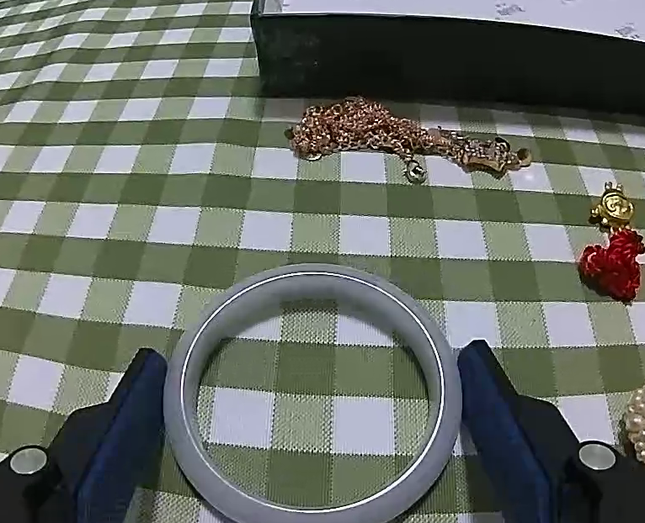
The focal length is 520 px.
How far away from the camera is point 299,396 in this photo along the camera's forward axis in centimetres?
12.3

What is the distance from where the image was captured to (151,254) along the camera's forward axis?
147mm

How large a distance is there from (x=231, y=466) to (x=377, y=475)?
0.03 meters

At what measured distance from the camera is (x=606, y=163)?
17.1 cm

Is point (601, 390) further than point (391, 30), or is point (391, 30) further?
point (391, 30)

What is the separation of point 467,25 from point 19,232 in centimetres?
16.8

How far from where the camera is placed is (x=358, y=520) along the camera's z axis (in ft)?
0.33

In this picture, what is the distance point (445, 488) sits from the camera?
0.11m

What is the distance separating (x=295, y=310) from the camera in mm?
137

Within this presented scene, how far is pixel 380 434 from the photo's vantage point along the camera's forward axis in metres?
0.12

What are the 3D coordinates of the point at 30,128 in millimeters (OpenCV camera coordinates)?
(-121, -53, 184)

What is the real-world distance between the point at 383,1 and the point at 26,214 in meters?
0.20

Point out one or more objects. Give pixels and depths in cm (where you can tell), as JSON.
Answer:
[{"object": "bench", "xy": [12, 133], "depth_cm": 18.2}, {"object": "pale grey-green bangle", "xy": [313, 404]}]

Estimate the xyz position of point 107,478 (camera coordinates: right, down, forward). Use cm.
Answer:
(-3.7, 3.9, 8.0)

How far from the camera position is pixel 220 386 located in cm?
12.4

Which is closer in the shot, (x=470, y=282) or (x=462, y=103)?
(x=470, y=282)

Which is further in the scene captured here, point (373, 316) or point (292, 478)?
point (373, 316)

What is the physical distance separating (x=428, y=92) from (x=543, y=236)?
7.3 cm
